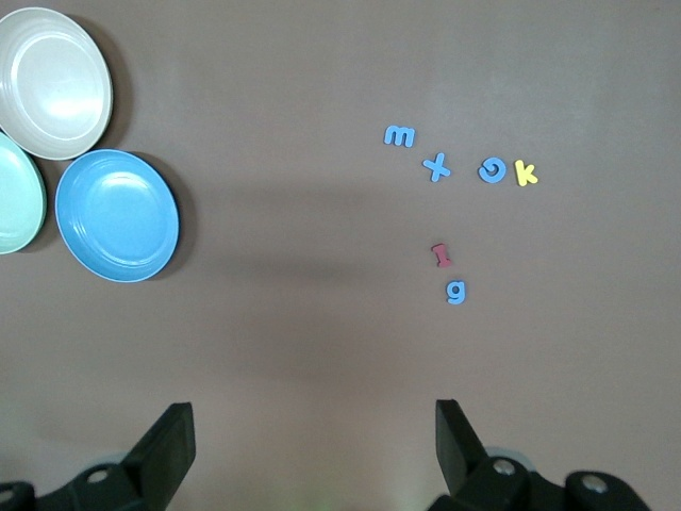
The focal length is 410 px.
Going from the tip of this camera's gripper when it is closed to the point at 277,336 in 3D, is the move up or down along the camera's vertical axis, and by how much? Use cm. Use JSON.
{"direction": "down", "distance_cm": 6.4}

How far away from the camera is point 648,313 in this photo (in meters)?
0.55

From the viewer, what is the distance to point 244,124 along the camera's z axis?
567mm

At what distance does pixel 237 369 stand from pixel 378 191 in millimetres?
363

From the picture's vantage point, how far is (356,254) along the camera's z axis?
0.59 metres

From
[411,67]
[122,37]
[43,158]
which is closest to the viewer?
[411,67]

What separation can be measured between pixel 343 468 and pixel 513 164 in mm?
541

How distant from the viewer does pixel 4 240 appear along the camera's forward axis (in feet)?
2.16

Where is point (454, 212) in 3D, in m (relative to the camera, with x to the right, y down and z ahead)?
(0.150, -0.060, 0.552)

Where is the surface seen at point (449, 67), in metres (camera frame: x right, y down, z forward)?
(0.133, -0.236, 0.510)

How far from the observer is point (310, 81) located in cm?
54.0

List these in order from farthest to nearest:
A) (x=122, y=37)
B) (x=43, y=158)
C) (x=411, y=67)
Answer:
(x=43, y=158)
(x=122, y=37)
(x=411, y=67)

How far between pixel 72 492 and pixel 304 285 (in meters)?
0.51

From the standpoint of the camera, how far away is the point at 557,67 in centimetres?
49.2

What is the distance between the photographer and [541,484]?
0.10 m

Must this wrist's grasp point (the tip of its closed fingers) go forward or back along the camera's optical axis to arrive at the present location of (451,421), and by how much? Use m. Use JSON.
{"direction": "back", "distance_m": 0.035}

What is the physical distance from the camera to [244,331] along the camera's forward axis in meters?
0.65

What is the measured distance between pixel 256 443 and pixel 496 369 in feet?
1.34

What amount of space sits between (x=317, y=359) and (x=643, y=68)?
0.57m

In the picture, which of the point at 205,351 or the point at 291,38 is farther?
the point at 205,351

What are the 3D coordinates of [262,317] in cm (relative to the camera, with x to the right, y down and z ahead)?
(-12.4, 9.3, 63.4)

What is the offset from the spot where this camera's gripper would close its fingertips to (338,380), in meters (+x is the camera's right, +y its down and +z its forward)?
(0.005, 0.132, 0.476)

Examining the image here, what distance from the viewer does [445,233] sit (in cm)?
56.0

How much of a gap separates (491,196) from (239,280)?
1.243 ft

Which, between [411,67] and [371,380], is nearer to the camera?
[411,67]

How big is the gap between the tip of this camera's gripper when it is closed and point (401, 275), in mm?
432

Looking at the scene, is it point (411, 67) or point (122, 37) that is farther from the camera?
point (122, 37)
